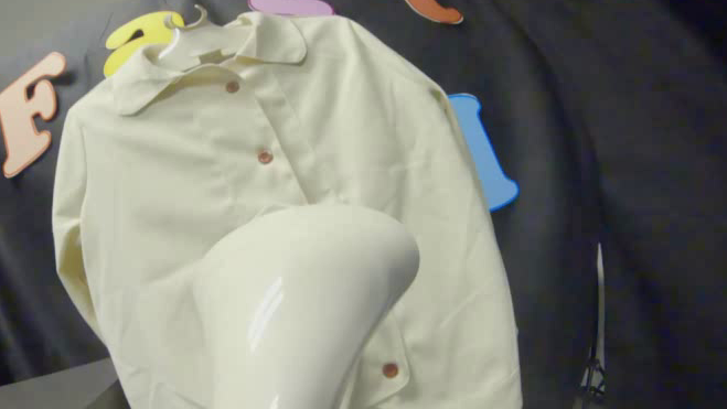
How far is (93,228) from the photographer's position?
26.2 centimetres

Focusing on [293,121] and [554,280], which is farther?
[554,280]

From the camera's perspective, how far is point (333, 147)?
324mm

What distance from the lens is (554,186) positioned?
2.495ft

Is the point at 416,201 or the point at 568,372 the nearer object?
the point at 416,201

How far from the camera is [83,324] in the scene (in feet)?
1.76

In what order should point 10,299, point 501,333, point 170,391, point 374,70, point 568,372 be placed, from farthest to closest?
point 568,372 → point 10,299 → point 374,70 → point 501,333 → point 170,391

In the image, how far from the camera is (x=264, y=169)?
0.993 ft

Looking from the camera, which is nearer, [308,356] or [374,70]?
[308,356]

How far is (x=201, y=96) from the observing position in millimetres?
310

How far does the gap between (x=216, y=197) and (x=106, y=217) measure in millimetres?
107

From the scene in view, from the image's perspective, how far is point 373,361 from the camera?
27.3 centimetres

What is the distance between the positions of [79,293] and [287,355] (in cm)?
28.9

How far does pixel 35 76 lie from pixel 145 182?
69.2 cm

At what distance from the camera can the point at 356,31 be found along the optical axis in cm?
38.2

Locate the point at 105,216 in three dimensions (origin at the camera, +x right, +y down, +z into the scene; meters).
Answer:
(-0.228, 0.000, 0.267)

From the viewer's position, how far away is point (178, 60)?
32.3 cm

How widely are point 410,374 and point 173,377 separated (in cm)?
21.0

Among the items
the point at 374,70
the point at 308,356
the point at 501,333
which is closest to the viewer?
the point at 308,356

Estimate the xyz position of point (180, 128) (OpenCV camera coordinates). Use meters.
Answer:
(-0.160, -0.090, 0.300)

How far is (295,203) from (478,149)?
0.58 metres

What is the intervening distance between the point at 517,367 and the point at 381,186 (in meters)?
0.24

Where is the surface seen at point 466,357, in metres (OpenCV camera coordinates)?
(0.103, 0.152, 0.299)
